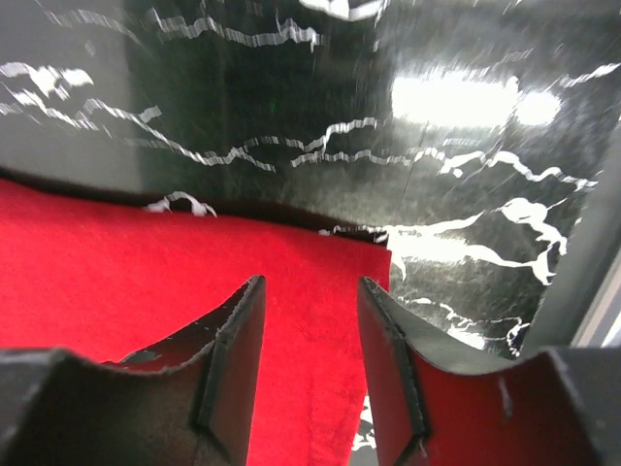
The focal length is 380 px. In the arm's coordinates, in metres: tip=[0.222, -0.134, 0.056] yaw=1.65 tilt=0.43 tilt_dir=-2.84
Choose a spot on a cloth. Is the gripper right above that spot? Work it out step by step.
Cloth: pixel (127, 282)
Where the gripper would land: (320, 234)
Offset right in the image ≈ -0.106 m
Offset up in the image ≈ -0.029 m
Image right, in the arm's axes = (cos(yaw), sin(yaw)) = (cos(1.65), sin(1.65)) = (-0.079, 0.997)
Image up, in the arm's axes = (-sin(yaw), cos(yaw)) = (-0.997, -0.079)
Move = offset right · image right + offset up · image up = -0.106 · (-0.079, 0.997) + (-0.029) · (-0.997, -0.079) = (0.037, -0.103) m
Target = tip + move = (0.222, -0.134) + (0.037, -0.103) = (0.259, -0.237) m
Length of the move = √(0.037² + (-0.103)²) = 0.109 m
Lined up (within 0.02 m)? 0.109 ≥ 0.02, so no
